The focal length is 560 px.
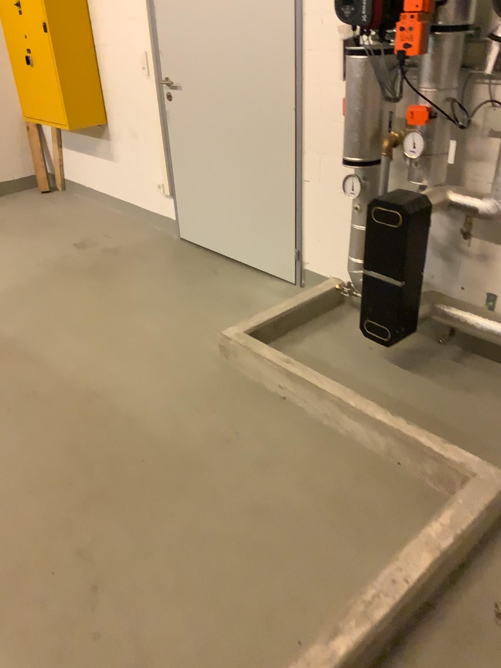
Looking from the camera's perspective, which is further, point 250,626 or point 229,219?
point 229,219

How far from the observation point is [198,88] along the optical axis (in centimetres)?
324

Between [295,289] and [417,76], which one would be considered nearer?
[417,76]

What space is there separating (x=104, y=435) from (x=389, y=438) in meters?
1.07

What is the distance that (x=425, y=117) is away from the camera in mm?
2031

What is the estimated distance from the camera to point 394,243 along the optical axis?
2076 millimetres

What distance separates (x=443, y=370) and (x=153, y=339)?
4.46 feet

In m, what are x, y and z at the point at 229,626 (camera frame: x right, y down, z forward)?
(-0.05, 0.79, 1.46)

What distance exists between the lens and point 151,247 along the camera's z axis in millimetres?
3818

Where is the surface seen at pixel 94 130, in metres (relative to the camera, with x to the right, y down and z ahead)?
(-1.17, -1.48, 4.20)

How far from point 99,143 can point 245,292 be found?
2.15 meters

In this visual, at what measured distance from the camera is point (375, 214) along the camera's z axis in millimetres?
2049

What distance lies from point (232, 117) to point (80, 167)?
223 cm

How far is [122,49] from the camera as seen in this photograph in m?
3.63

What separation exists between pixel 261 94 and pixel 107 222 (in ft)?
6.20

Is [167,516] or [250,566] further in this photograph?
[167,516]

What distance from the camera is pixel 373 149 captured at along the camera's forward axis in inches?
87.8

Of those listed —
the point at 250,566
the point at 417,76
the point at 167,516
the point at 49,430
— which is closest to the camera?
the point at 250,566

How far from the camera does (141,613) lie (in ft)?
4.94

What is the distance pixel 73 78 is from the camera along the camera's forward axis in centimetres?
394

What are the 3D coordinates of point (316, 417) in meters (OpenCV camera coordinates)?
(0.26, 0.35, 2.16)

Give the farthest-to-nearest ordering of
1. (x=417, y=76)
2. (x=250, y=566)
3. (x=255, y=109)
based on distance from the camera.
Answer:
(x=255, y=109), (x=417, y=76), (x=250, y=566)

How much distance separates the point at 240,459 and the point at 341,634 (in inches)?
28.1
